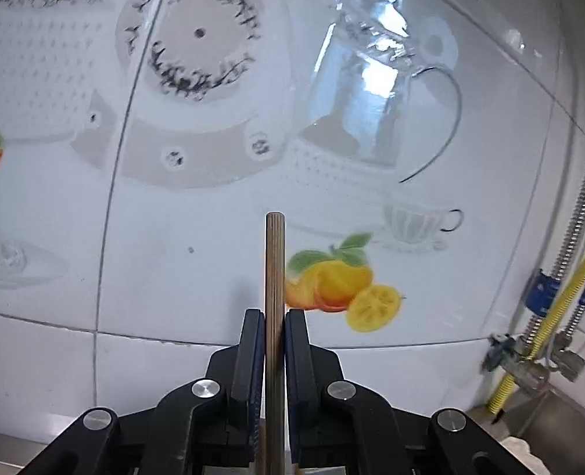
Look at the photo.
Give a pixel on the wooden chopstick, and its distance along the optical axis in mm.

[275, 262], 138 mm

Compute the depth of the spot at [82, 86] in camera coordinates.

132 mm

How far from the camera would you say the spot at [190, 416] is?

72 mm

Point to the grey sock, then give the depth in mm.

I don't see a grey sock.

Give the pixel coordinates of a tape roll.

This photo doesn't show any tape roll.

